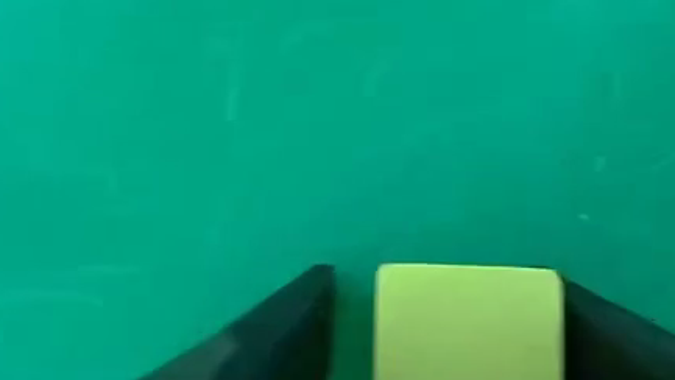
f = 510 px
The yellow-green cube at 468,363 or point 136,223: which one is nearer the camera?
yellow-green cube at 468,363

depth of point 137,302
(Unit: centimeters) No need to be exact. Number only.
11

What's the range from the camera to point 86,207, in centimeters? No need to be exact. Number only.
12

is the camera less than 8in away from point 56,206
Yes

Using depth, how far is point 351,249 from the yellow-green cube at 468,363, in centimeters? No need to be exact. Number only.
4

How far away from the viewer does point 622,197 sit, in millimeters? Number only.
106

